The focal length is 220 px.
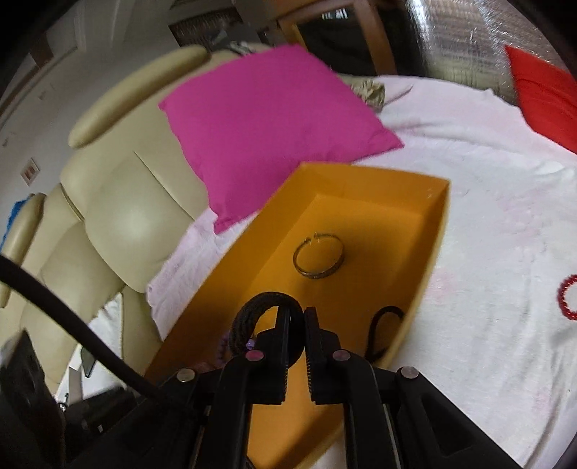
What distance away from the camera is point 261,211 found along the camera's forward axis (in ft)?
0.88

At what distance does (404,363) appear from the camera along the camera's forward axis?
0.522ft

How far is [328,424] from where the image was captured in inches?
5.87

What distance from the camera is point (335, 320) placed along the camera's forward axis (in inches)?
8.20

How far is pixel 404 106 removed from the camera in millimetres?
380

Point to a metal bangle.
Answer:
(319,258)

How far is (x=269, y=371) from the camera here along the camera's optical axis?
0.08 m

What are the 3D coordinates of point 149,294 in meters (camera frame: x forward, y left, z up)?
(0.399, 0.307, -0.087)

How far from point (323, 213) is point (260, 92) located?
0.26 metres

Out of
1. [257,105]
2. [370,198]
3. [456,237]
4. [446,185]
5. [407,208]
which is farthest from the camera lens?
[257,105]

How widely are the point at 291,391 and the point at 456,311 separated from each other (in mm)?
174

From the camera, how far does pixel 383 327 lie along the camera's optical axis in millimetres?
182

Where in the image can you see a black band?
[252,310]

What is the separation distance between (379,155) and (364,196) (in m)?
0.16

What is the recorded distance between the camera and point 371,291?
0.21 m

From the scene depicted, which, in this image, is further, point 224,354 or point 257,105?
point 257,105

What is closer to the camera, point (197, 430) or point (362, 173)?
point (197, 430)

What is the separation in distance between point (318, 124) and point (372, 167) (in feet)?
0.55

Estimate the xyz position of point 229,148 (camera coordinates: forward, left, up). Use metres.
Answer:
(0.326, 0.104, 0.175)
